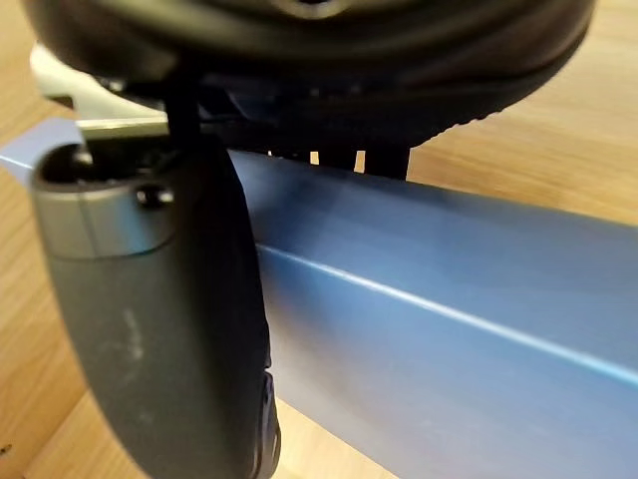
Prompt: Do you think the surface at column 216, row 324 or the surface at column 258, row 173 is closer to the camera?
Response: the surface at column 216, row 324

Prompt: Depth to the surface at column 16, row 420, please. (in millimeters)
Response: 279 mm

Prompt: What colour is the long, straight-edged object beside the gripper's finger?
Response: Blue

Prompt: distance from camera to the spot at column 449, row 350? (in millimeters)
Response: 81 mm

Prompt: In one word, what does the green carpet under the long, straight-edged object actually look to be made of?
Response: Wood

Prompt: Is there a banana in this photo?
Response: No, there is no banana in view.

